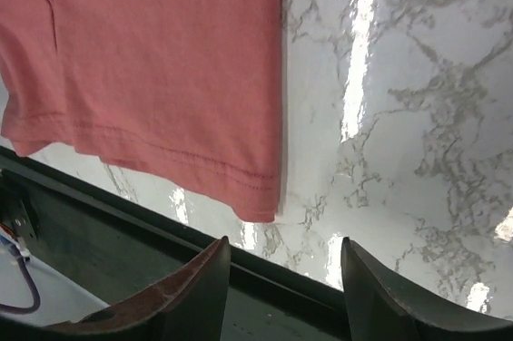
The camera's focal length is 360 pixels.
Question: Does the pink cloth at pixel (x=152, y=74) appear on the left or right relative to the tool tip? Tell me briefly.
Answer: Looks like left.

Question: how far forward must the claw go to be level with the pink cloth at pixel (x=152, y=74)
Use centimetres. Tell me briefly.
Answer: Approx. 9.5 cm.

